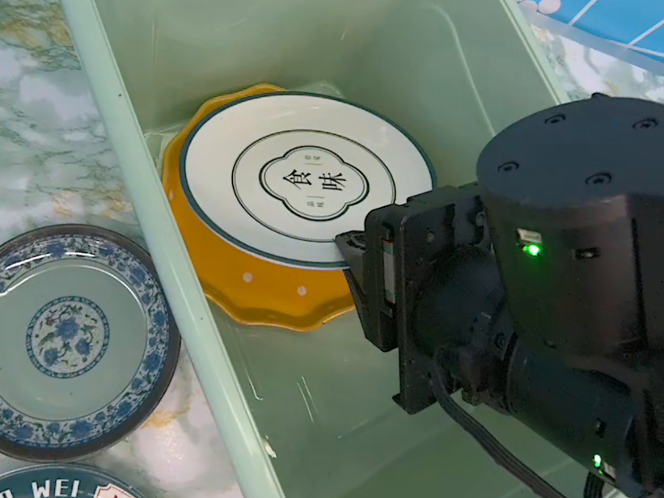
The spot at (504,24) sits 0.342 m from the camera.
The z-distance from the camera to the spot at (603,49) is 0.675 m.
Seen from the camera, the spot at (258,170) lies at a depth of 0.344 m.
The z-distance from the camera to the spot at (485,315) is 0.217 m.
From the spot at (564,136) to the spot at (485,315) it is 0.079 m.
